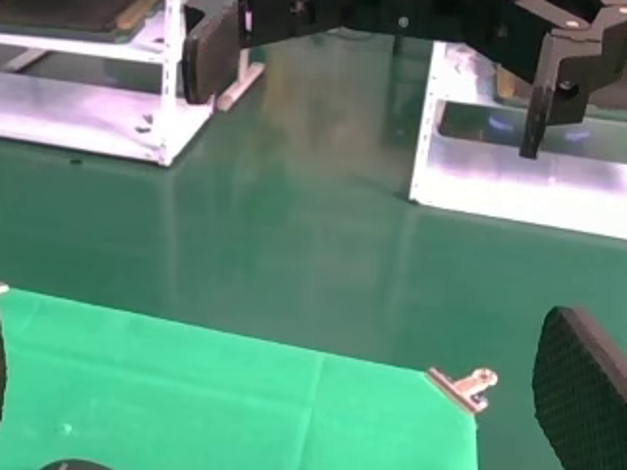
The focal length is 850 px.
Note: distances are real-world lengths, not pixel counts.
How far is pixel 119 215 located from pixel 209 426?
5.597 feet

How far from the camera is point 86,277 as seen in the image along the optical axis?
83.40 inches

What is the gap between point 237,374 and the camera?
2.775ft

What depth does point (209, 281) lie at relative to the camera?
2170 mm

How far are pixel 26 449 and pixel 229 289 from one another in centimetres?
142.5

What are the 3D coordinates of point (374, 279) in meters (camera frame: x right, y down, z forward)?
(0.152, 0.119, 2.242)

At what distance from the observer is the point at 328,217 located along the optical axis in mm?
2504

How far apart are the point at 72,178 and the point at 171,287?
64.7 centimetres

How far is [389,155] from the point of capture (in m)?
2.913

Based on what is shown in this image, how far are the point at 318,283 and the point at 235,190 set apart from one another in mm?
532

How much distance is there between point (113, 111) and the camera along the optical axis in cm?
294.5

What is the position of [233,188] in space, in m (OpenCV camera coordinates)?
(-0.256, -0.142, 2.608)

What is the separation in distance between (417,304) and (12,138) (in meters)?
1.474

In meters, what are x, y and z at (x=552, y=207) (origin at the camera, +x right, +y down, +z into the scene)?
(0.708, -0.078, 2.630)

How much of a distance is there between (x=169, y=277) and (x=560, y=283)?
1.035m

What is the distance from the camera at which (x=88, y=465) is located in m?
0.671

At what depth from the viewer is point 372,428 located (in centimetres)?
80.6

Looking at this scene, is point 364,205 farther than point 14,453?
Yes

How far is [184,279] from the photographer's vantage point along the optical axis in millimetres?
2158
